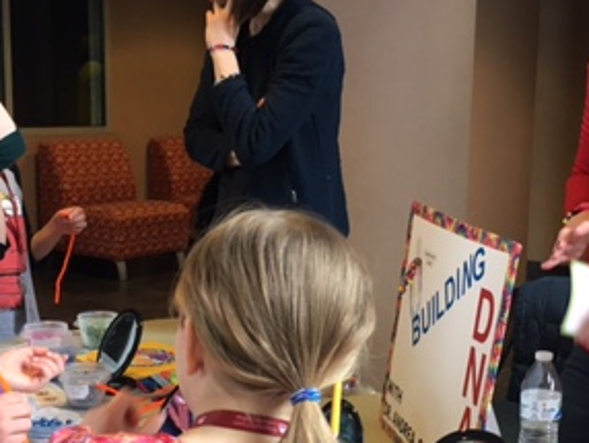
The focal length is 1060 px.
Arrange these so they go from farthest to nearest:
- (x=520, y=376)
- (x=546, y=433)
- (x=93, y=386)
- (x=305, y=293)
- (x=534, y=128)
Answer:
1. (x=534, y=128)
2. (x=520, y=376)
3. (x=93, y=386)
4. (x=546, y=433)
5. (x=305, y=293)

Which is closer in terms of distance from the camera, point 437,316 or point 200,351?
point 200,351

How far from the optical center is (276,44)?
2.50 meters

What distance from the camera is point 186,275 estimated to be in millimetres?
1105

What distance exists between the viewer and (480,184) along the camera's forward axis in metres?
7.22

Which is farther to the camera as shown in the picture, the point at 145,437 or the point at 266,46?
the point at 266,46

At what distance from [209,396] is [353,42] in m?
3.11

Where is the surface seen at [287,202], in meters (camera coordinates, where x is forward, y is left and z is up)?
(2.50, 0.02, 0.04)

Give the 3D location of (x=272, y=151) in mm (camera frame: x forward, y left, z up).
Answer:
(2414, 46, 156)

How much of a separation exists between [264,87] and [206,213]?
0.34m

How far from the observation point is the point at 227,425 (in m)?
1.06

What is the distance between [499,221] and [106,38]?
11.8ft

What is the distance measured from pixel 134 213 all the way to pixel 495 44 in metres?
2.92

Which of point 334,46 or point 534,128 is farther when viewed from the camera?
point 534,128

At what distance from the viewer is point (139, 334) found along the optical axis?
7.42 feet

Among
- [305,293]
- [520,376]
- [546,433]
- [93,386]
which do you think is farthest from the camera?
[520,376]

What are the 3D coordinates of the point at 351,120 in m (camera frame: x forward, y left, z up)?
(4.13, -0.22, 0.39)

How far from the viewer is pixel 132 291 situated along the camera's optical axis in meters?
7.61

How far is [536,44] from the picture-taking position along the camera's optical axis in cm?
724

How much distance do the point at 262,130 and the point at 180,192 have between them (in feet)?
21.9

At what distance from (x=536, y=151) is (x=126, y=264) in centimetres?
326

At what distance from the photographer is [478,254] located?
166cm

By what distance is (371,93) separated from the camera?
409cm
